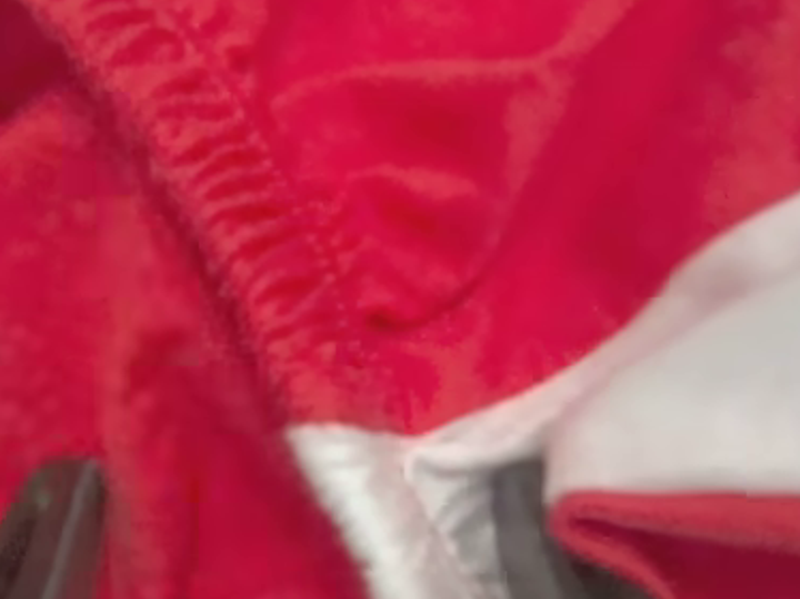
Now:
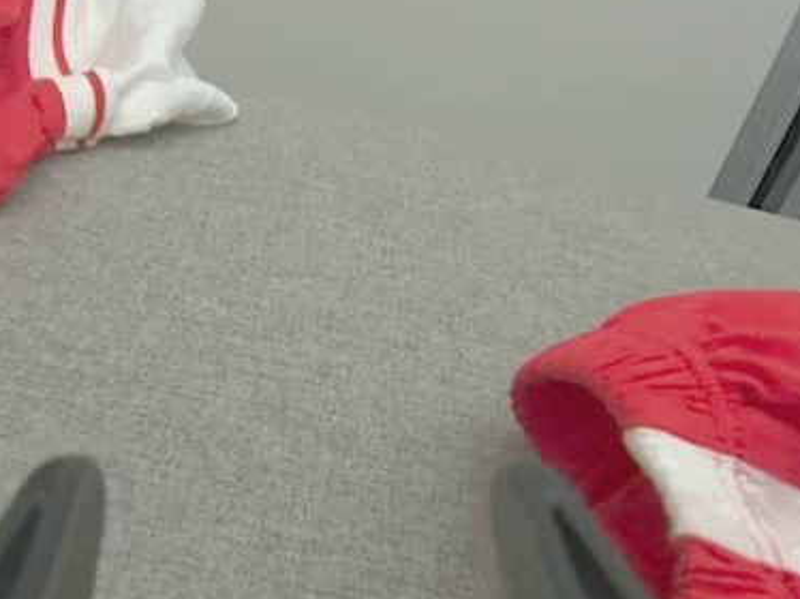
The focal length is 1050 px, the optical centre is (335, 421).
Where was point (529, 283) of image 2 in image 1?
out of view
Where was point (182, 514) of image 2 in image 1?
out of view
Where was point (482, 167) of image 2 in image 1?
out of view
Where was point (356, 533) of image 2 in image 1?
out of view
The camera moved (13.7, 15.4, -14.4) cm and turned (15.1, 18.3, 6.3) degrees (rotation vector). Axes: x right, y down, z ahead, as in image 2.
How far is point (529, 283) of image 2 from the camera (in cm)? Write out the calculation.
Match in image 1: out of view, so can't triangulate
Depth ≈ 29.1 cm
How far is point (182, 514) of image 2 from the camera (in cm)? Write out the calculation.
Match in image 1: out of view, so can't triangulate
Depth ≈ 19.8 cm
